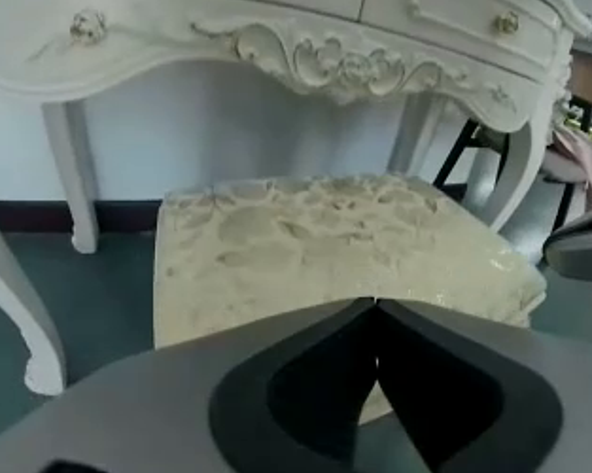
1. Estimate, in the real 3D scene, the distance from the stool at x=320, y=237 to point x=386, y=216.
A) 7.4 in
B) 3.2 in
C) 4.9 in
B
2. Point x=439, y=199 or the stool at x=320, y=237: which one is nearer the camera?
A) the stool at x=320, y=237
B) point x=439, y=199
A
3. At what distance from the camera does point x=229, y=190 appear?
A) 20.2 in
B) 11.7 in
B
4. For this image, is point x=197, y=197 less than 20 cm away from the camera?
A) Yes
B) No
B
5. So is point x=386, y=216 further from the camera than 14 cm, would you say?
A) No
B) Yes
B
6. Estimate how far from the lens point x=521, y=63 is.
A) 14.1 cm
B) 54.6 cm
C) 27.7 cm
C
